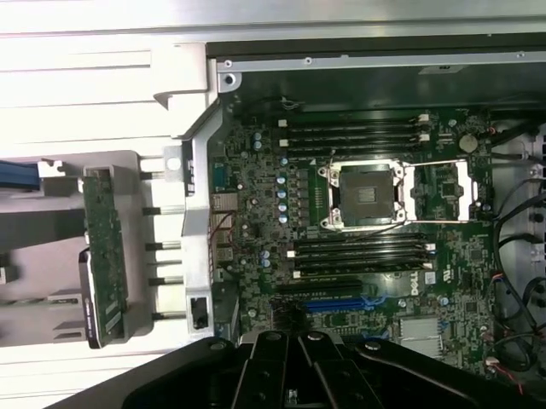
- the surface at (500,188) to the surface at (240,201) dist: 290 millimetres
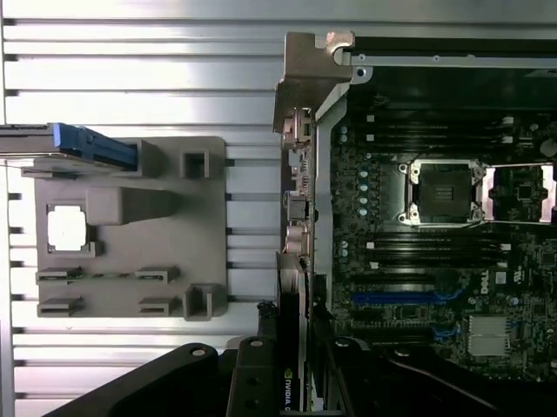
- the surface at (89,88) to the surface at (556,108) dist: 519 millimetres
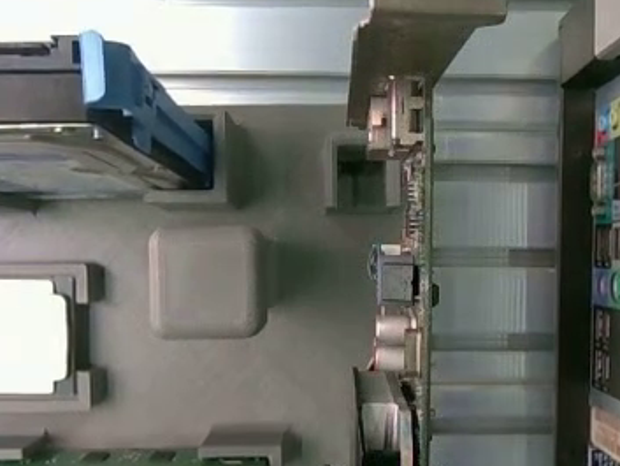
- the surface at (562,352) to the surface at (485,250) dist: 58 millimetres
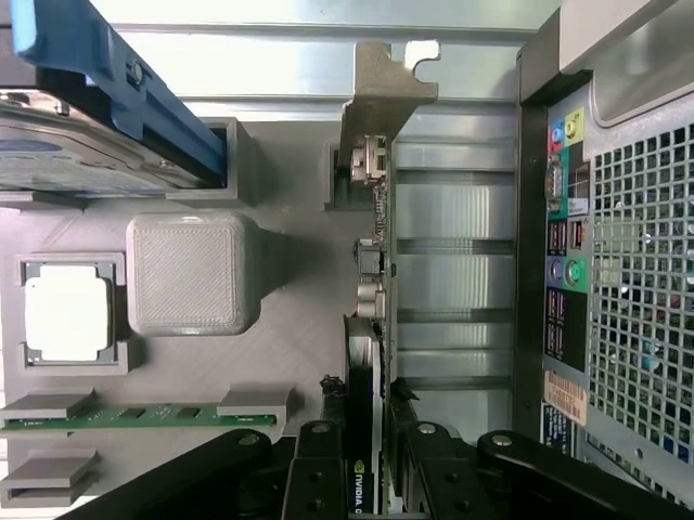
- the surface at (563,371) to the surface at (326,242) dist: 139 millimetres
